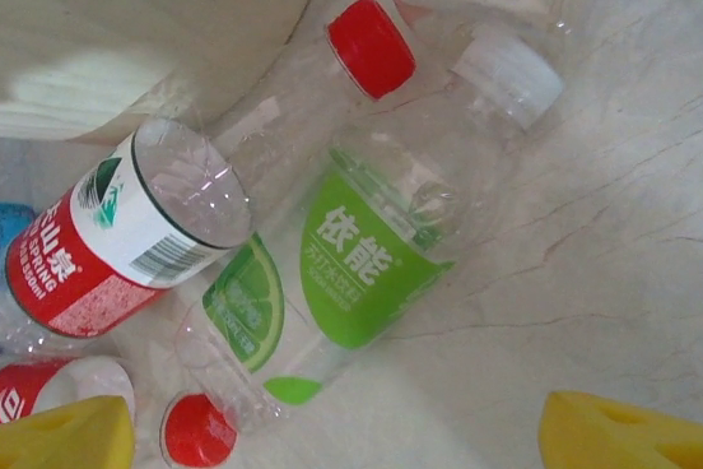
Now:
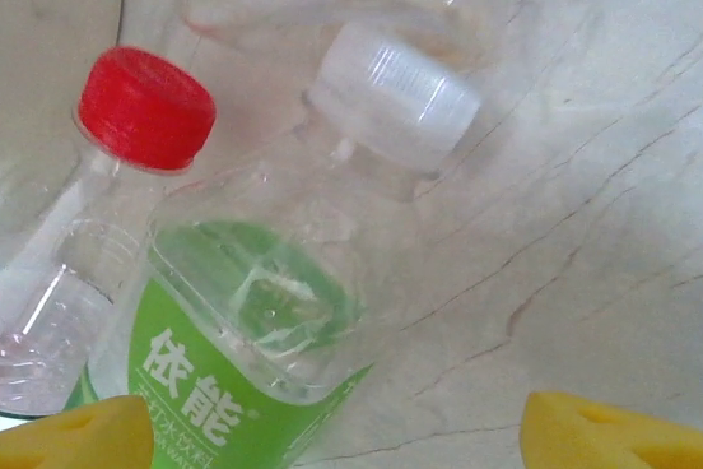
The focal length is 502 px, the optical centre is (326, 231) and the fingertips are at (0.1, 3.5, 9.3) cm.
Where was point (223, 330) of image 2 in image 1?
[385, 206]
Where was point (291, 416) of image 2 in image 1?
[418, 270]
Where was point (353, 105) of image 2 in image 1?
[489, 75]
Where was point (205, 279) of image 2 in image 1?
[380, 170]
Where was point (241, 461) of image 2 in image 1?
[379, 299]
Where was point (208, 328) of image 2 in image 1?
[375, 204]
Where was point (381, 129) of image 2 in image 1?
[504, 93]
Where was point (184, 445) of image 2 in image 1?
[340, 285]
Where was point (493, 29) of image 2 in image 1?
[582, 53]
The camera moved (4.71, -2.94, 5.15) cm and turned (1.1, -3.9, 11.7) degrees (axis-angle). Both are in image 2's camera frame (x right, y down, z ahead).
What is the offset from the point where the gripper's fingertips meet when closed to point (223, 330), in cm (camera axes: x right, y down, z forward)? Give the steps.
Match in image 1: (385, 206)
Lens distortion: small
Without the rotation = (385, 206) rotated by (-1.1, 3.9, -11.7) degrees = (414, 200)
Parallax in x = 414 - 223 = 191 px
Pixels from centre = 414 - 326 = 88 px
Depth = (focal length * move right - pixels from centre * move ahead) / parallax = (502 * 4.71 - 88 * 5.15) / 191 = (2364.42 - 453.2) / 191 = 1911.22 / 191 = 10.0 cm
Right of the camera = (x - centre x) * depth / focal length = (223 - 326) * 10.0 / 502 = -2.1 cm
Down from the camera = (y - centre y) * depth / focal length = (330 - 231) * 10.0 / 502 = 2.0 cm
Offset = (right, down, depth) - fingertips = (-2.1, 2.0, 10.0) - (0.1, 3.5, 9.3) = (-2.2, -1.5, 0.7) cm
If I closed now, would that point be between the fingertips? maybe
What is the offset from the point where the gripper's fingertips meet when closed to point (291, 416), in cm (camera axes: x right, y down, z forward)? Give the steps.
Match in image 1: (418, 270)
Lens distortion: small
Without the rotation = (418, 270) rotated by (-1.1, 3.9, -11.7) degrees = (461, 257)
Parallax in x = 461 - 291 = 170 px
Pixels from centre = 461 - 326 = 135 px
Depth = (focal length * move right - pixels from centre * move ahead) / parallax = (502 * 4.71 - 135 * 5.15) / 170 = (2364.42 - 695.25) / 170 = 1669.17 / 170 = 9.8 cm
Right of the camera = (x - centre x) * depth / focal length = (291 - 326) * 9.8 / 502 = -0.7 cm
Down from the camera = (y - centre y) * depth / focal length = (416 - 231) * 9.8 / 502 = 3.6 cm
Offset = (right, down, depth) - fingertips = (-0.7, 3.6, 9.8) - (0.1, 3.5, 9.3) = (-0.8, 0.1, 0.5) cm
If I closed now, would that point be between the fingertips? yes
